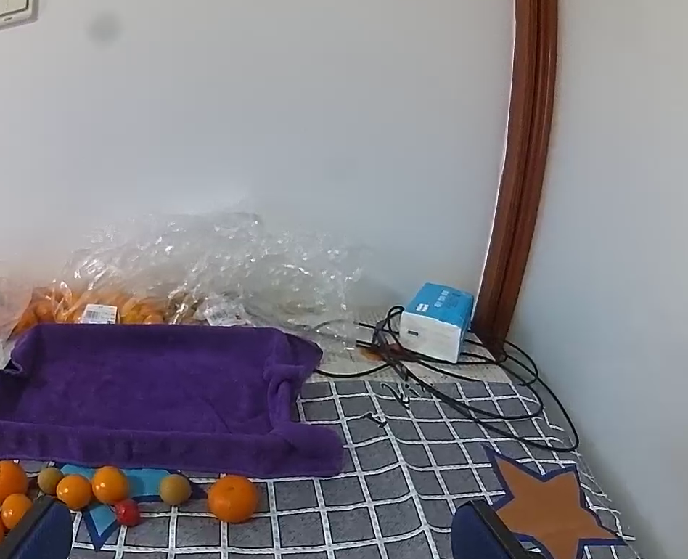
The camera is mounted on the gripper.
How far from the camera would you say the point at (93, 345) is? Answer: 50.2 cm
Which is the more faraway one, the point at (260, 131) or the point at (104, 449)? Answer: the point at (260, 131)
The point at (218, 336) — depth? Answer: 54.0 cm
